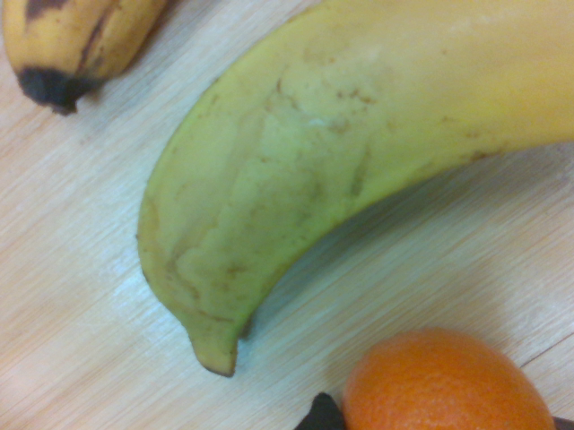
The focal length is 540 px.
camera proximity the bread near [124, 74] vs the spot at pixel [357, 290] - no bread in view
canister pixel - not visible
